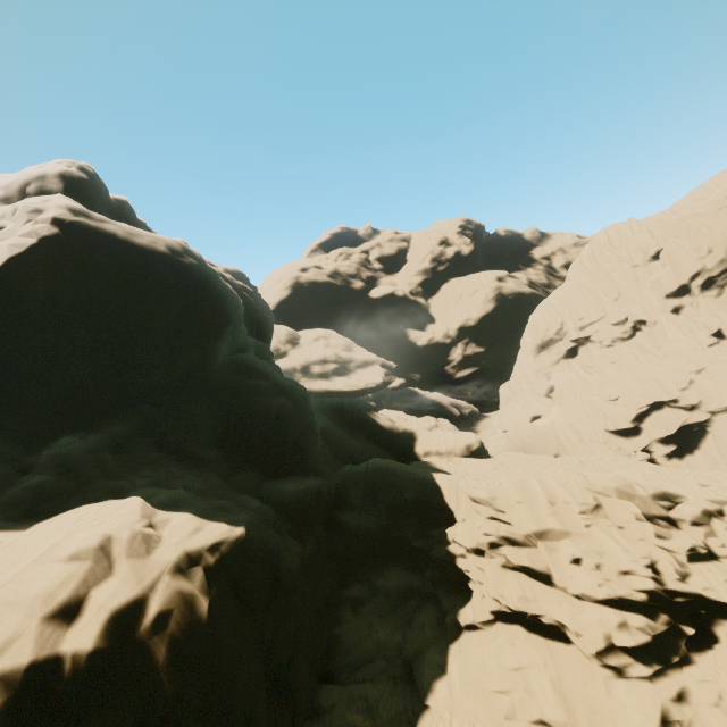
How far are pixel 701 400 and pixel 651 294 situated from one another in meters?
19.0

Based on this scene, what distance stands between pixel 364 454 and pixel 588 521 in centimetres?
1962

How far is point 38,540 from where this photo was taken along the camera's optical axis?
9297 mm

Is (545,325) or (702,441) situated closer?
(702,441)

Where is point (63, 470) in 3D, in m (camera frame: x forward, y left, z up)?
(13.15, 10.87, -3.88)

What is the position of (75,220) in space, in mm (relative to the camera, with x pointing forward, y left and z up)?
(20547, 16277, 8058)

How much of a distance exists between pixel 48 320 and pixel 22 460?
7.21 meters

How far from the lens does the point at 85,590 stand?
318 inches

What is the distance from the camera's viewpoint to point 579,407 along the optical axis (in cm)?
5484

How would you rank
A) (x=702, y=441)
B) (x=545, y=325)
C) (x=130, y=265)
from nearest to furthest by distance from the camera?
(x=130, y=265), (x=702, y=441), (x=545, y=325)

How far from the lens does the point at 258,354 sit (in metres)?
40.1

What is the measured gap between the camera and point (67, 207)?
2133cm

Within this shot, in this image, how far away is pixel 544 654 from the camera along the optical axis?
1057cm

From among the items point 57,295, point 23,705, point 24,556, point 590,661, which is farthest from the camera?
point 57,295

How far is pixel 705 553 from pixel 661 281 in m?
53.2

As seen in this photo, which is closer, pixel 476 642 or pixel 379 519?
pixel 476 642

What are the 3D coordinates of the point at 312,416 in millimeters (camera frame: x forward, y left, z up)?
(26016, 3618, -3780)

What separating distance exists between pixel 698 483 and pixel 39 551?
84.3 ft

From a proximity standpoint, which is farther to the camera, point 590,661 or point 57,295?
point 57,295

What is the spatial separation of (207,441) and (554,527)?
17.3 meters

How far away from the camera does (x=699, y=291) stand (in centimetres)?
4866

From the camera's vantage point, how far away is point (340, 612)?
14.6 metres

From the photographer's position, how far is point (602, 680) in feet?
31.1
